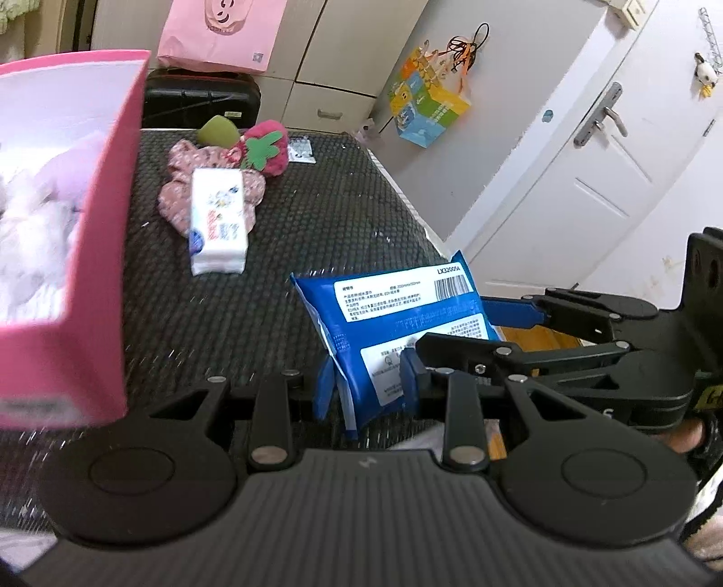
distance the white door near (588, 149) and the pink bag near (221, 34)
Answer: around 104.0 cm
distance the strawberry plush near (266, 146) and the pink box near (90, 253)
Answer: around 23.1 cm
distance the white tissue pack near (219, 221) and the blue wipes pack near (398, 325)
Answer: around 15.7 cm
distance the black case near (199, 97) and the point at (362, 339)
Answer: around 84.5 cm
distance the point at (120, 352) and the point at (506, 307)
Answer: around 24.3 cm
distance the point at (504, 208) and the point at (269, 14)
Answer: around 84.6 cm
